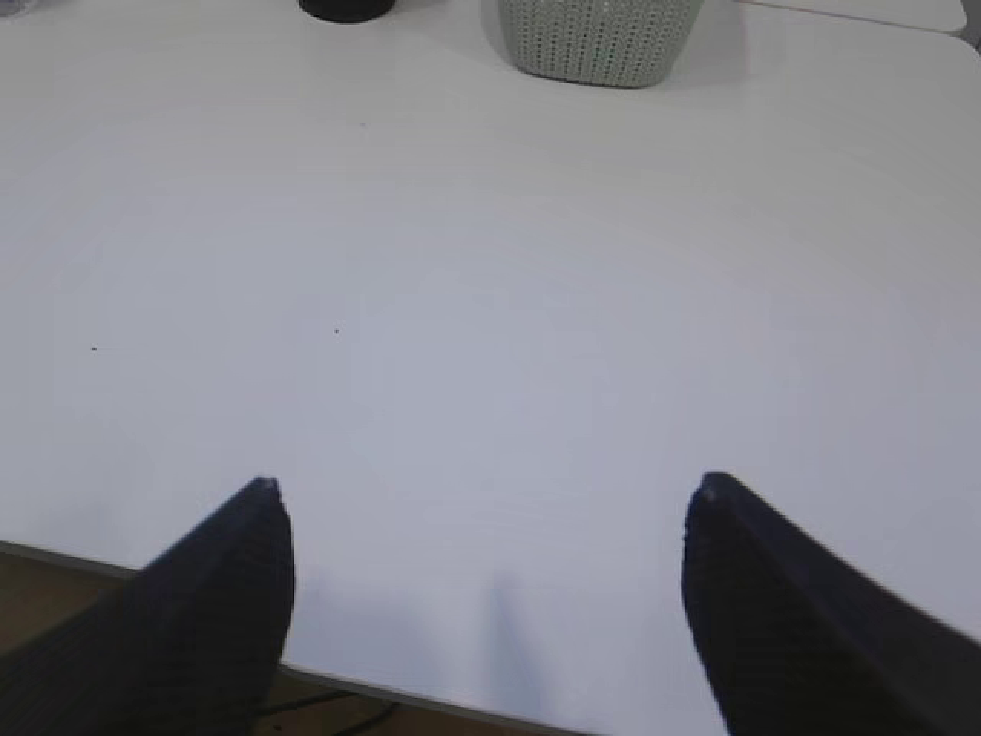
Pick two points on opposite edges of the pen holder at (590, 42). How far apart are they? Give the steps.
Physical span: about 12.7 cm
Opposite edges: (506, 43), (684, 43)
Span in the image = 684 - 506 = 178 px
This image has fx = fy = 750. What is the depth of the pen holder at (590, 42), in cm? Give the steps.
Depth = focal length * physical span / span in the image = 750 * 12.7 / 178 = 53.5 cm
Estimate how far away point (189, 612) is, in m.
0.081
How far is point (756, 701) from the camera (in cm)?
9.4
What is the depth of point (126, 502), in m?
0.341
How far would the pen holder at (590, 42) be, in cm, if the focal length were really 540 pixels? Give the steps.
Depth = focal length * physical span / span in the image = 540 * 12.7 / 178 = 38.5 cm
